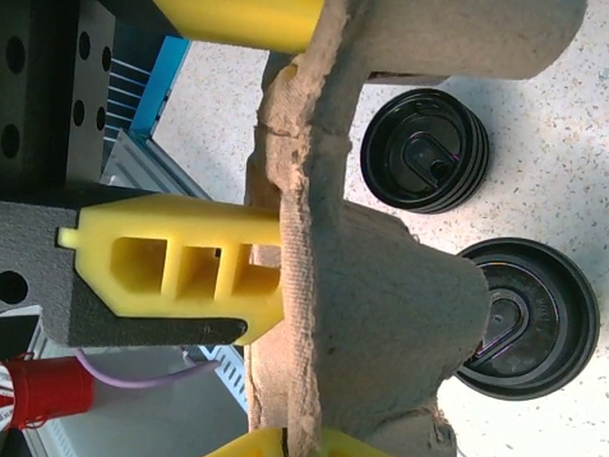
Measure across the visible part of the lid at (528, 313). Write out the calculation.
True span ≈ 8.3 cm
Edge pixels: (526, 399), (530, 242)
Apparent span = √((530 − 526)² + (399 − 242)²) = 157 px
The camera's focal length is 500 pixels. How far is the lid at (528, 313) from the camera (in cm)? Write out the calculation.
Distance = focal length × true span / apparent span = 500 × 8.3 / 157 = 26.4 cm
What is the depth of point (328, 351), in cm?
8.3
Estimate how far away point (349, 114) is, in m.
0.079
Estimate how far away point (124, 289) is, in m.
0.092
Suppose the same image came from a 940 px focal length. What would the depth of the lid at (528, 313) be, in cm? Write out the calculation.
Distance = focal length × true span / apparent span = 940 × 8.3 / 157 = 49.7 cm
